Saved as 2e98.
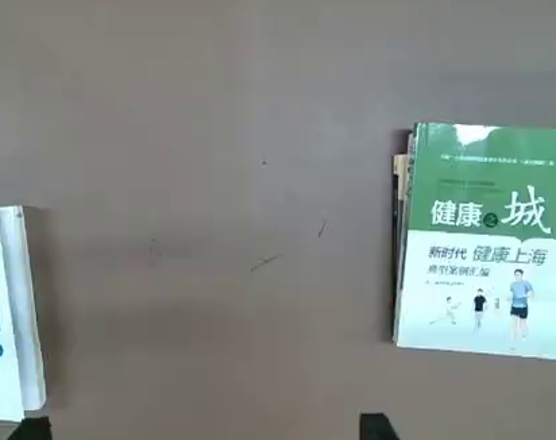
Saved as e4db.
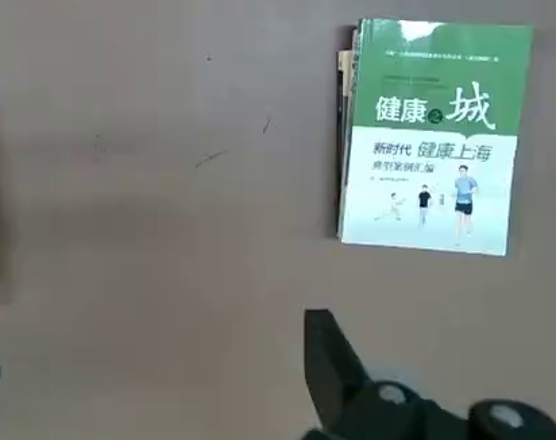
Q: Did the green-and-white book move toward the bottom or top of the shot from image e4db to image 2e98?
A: bottom
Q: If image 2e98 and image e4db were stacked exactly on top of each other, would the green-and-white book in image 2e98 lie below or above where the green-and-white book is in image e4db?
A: below
